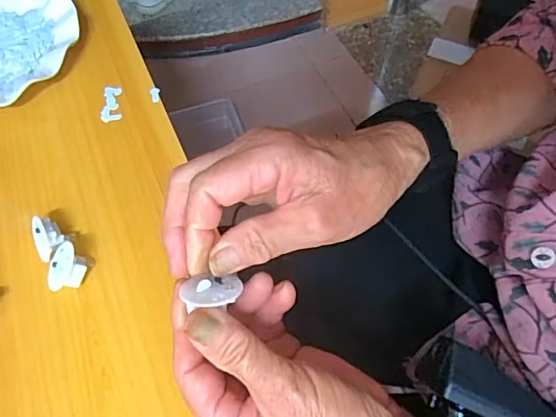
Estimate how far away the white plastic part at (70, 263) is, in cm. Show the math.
Opposite edges: (67, 239), (67, 288)
Actual size ≈ 3.3 cm
Size in pixels = 288 - 239 = 49 px
Focal length ≈ 480 px
Distance = focal length * actual size / size in pixels = 480 * 3.3 / 49 = 32.3 cm
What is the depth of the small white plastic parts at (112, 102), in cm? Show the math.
Opposite edges: (110, 86), (110, 122)
Actual size ≈ 3.3 cm
Size in pixels = 122 - 86 = 36 px
Distance = focal length * actual size / size in pixels = 480 * 3.3 / 36 = 44.0 cm
